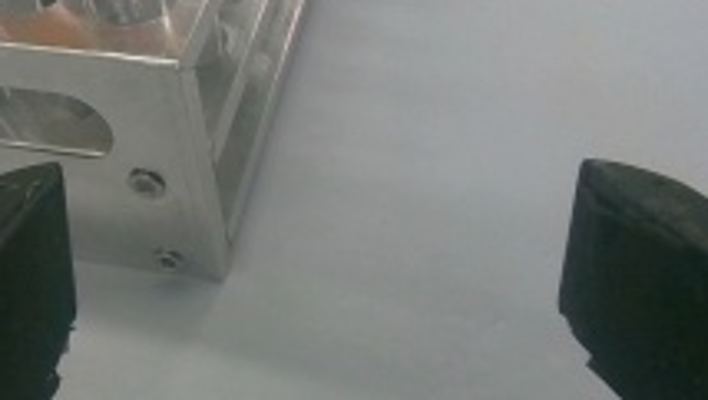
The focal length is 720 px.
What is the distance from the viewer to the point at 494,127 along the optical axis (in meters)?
0.226

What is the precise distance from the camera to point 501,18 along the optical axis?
10.26 inches

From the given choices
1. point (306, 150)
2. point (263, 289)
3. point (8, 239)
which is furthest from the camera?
point (306, 150)

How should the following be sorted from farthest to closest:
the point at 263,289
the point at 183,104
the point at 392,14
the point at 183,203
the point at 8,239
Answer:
1. the point at 392,14
2. the point at 263,289
3. the point at 183,203
4. the point at 183,104
5. the point at 8,239

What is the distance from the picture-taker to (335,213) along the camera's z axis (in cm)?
20.2

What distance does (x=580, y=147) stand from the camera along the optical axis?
0.221 m

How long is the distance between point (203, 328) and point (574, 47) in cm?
15.6

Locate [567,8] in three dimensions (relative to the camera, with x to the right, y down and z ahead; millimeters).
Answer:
(74, -67, 265)

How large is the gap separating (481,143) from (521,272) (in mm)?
47

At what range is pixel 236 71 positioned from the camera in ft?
0.562

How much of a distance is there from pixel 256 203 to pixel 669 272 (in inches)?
5.28

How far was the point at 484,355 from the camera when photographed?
17.6cm

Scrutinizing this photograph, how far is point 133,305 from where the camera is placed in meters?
0.180

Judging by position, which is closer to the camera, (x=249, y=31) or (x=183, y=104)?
(x=183, y=104)

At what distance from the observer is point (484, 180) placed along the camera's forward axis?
0.212 m

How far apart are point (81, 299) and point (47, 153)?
4.4 centimetres

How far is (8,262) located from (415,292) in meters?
0.124

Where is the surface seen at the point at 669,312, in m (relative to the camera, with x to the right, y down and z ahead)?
(0.036, 0.013, 0.086)

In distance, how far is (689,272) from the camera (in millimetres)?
83

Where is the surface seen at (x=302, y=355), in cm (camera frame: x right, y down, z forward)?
(-1.3, 3.8, 17.4)

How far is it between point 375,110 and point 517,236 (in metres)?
0.061

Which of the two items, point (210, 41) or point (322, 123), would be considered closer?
point (210, 41)

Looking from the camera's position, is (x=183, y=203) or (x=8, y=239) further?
(x=183, y=203)
